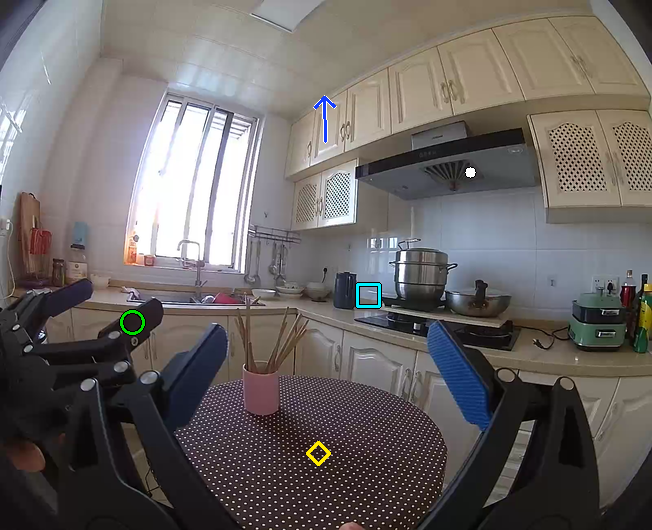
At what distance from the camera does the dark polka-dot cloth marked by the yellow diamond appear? 348 mm.
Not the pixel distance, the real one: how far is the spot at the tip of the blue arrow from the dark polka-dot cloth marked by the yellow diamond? 2065 mm.
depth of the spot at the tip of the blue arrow 1694 mm.
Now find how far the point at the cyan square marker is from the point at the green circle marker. 1782 mm.
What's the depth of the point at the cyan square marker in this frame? 1813 mm.
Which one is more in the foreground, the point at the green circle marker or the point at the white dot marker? The point at the green circle marker.
